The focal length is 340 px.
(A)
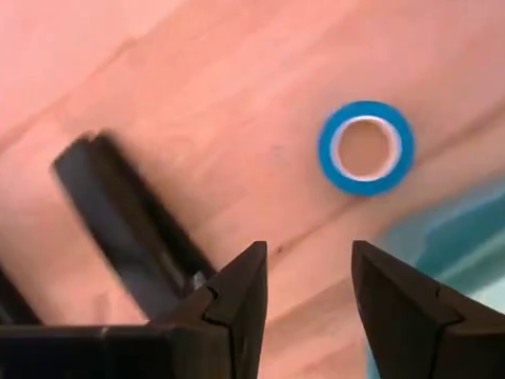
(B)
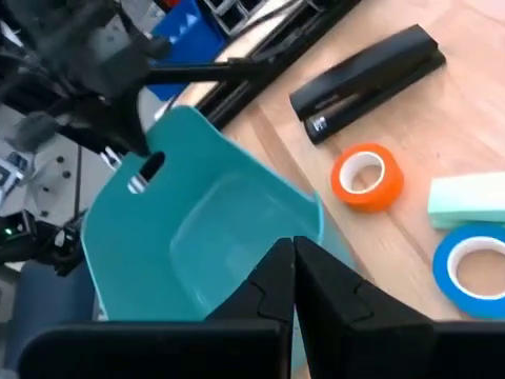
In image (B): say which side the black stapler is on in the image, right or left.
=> Right
